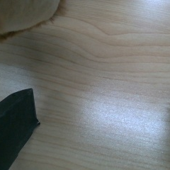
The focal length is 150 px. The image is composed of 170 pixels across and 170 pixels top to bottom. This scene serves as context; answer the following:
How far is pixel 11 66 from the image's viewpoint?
0.385ft

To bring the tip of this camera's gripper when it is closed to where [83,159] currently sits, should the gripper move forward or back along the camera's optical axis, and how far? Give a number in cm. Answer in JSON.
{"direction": "back", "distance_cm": 2.7}

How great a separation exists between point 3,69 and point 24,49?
23 mm

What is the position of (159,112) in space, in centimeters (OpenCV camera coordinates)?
(4.7, 1.7, 9.3)

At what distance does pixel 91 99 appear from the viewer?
102 millimetres

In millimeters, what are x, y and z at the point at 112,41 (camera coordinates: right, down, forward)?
(22, -35, 121)

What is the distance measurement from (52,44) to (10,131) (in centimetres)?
8.0

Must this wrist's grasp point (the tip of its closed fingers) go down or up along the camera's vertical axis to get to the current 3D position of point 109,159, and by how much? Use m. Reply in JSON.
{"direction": "down", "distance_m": 0.035}

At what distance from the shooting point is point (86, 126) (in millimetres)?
93

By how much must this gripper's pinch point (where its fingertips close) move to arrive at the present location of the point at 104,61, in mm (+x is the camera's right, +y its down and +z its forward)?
(-3, -23, 2)

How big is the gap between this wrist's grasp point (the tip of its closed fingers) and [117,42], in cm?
4.2

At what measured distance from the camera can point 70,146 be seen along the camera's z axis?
88mm

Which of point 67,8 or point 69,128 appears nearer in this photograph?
point 69,128

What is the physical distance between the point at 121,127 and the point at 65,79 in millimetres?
50

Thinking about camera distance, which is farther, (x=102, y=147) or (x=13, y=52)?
(x=13, y=52)

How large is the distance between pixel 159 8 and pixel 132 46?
0.175 feet

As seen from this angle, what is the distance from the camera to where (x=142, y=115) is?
0.094 meters

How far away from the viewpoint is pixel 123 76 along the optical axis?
0.350 feet

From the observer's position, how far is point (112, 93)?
102mm

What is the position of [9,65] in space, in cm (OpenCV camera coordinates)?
(-5.6, -1.4, 11.8)

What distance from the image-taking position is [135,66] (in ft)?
0.359

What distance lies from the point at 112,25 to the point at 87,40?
2.7cm

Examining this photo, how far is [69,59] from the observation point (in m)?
0.117

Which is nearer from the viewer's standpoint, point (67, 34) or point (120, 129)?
point (120, 129)

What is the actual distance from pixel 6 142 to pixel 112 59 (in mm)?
83
